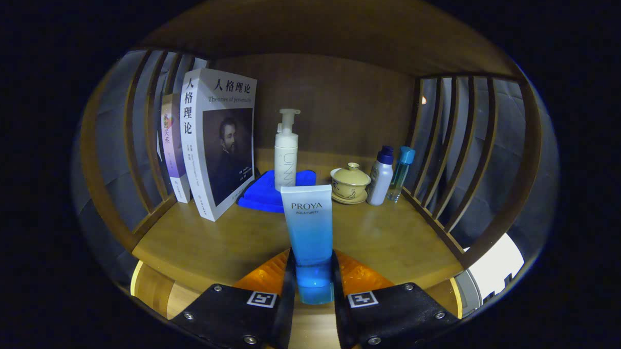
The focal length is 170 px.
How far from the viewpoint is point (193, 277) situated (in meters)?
0.127

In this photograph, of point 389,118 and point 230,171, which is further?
point 389,118

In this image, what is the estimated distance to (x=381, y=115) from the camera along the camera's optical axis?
36.1 cm

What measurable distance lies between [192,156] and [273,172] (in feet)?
0.723

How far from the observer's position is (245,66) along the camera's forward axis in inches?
11.30

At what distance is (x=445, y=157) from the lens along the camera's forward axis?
245mm

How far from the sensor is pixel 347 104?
0.348 m

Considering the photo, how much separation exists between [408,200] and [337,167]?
20.5 cm

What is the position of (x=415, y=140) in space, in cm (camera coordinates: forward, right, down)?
(35.5, 26.4, -10.0)

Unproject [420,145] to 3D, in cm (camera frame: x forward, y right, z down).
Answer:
(34.0, 26.5, -8.5)

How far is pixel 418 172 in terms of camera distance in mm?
346

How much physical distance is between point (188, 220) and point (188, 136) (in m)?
0.163

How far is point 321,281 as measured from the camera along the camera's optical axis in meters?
0.105

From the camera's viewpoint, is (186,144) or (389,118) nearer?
(186,144)

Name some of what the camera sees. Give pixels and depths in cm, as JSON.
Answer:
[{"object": "light blue cap", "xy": [407, 155], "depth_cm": 30.5}, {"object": "tall white pump bottle", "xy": [286, 153], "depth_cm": 28.8}, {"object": "folded bright blue cloth", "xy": [259, 197], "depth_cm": 28.5}, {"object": "brown wooden wall", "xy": [339, 102], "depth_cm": 34.6}, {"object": "brown wooden countertop", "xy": [390, 240], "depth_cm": 23.0}, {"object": "saucer", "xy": [349, 201], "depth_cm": 31.0}]

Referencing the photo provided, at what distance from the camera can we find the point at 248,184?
0.335 meters

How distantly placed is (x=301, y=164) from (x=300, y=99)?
0.179 meters
